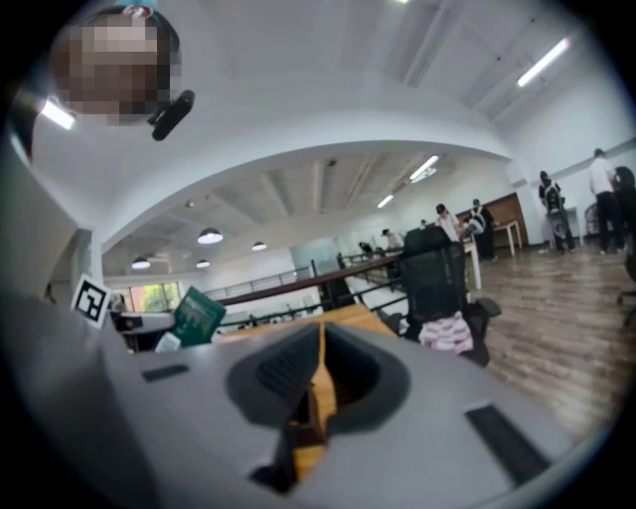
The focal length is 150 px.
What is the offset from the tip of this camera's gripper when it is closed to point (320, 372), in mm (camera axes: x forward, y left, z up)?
(291, -1, -343)

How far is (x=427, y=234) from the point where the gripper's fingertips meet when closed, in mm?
1158

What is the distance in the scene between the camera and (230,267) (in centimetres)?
639.4

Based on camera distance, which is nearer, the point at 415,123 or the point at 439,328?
the point at 439,328

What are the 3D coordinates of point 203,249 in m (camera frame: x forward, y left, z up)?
(6.280, 5.917, -0.031)

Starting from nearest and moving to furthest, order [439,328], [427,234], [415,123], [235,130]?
[439,328] < [427,234] < [235,130] < [415,123]

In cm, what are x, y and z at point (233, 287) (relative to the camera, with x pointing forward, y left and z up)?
(631.3, 420.8, -185.7)

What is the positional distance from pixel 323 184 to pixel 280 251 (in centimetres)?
347.9

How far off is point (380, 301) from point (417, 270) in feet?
7.33

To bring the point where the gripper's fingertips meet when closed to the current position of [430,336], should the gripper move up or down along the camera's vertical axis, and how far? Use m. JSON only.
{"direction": "down", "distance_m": 0.480}

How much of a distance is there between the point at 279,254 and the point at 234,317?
3.47m

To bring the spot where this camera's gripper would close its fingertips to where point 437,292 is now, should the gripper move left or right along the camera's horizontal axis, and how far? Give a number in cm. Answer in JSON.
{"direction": "right", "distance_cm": 82.7}

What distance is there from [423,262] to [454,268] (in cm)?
22.1

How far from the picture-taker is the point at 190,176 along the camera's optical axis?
1.18 metres

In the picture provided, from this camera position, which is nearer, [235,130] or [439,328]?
[439,328]

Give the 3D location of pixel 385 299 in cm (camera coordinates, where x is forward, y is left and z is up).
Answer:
(286.2, -129.2, -105.9)

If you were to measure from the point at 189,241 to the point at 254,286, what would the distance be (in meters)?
3.75

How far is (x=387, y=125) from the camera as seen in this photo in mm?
1355

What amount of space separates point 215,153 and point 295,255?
5.59 meters

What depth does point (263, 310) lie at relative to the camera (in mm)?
5651

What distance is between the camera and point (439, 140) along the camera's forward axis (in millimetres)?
1378

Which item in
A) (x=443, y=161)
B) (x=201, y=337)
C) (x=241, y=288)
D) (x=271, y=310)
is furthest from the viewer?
(x=241, y=288)

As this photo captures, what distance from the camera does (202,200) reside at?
360.7cm

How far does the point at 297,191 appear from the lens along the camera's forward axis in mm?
5150

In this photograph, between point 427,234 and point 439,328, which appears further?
point 427,234

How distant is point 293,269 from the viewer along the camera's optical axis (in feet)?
21.50

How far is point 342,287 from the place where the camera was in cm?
610.2
